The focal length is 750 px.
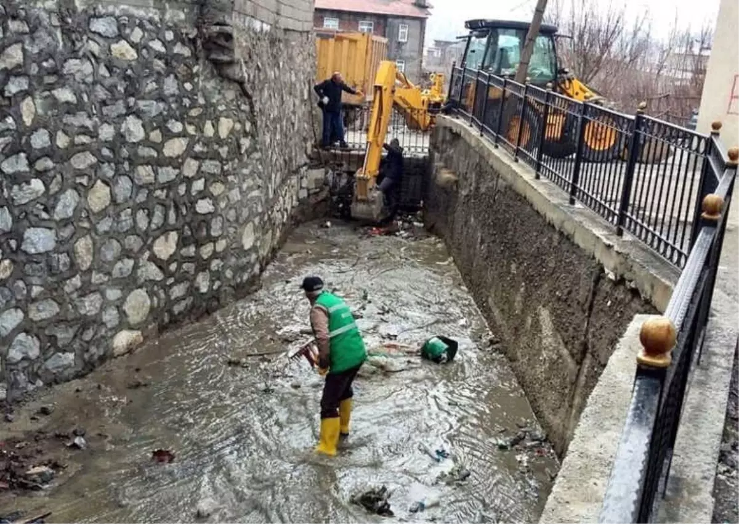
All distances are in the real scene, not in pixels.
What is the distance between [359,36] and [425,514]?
1484cm

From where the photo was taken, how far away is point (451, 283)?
10.8m

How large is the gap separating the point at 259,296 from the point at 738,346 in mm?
5889

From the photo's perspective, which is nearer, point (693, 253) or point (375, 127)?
point (693, 253)

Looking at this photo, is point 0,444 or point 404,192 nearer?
point 0,444

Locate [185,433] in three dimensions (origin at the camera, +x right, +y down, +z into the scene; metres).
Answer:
(-1.46, 1.35, 5.90)

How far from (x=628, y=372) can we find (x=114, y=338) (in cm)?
476

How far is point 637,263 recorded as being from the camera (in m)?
5.05

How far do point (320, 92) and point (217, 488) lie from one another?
33.7 feet

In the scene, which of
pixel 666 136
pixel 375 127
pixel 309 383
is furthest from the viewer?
pixel 375 127

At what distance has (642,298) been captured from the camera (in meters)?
4.88

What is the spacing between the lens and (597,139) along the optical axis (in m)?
6.70

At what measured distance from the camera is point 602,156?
6.67m

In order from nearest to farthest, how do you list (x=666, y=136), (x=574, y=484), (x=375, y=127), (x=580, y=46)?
1. (x=574, y=484)
2. (x=666, y=136)
3. (x=375, y=127)
4. (x=580, y=46)

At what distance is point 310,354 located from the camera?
636 cm

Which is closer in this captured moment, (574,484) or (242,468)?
(574,484)

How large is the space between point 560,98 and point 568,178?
33.9 inches

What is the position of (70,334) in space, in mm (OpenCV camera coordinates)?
(-2523, 611, 6309)

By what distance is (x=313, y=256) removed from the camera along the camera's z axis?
11867mm

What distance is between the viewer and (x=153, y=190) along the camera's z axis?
7.11 meters

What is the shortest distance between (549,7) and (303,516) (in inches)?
1128

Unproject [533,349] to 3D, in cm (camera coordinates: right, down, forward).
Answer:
(154, 82, 703)

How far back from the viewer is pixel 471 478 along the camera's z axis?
18.5ft
